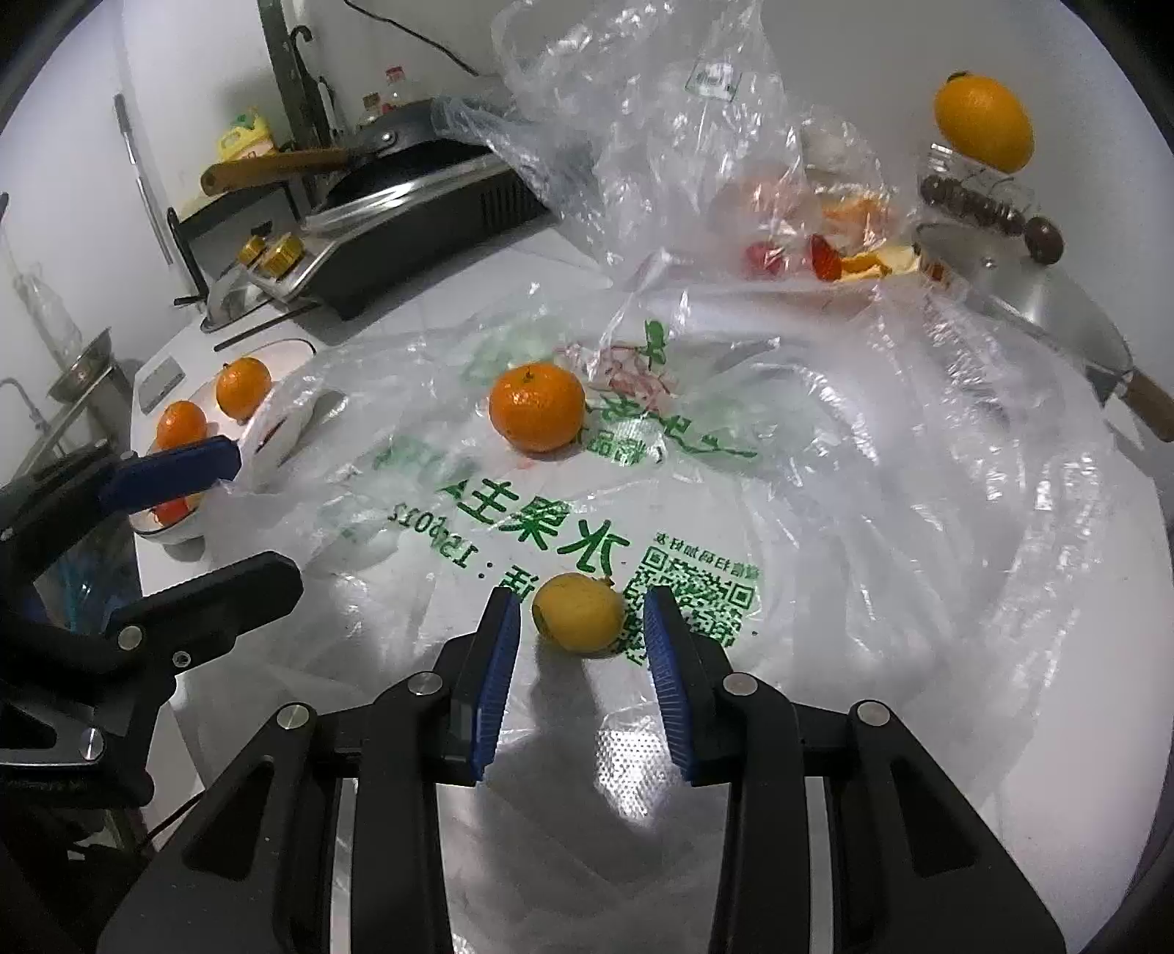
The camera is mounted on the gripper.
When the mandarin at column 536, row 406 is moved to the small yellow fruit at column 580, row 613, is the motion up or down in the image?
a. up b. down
b
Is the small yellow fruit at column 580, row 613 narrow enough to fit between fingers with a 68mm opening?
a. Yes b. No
a
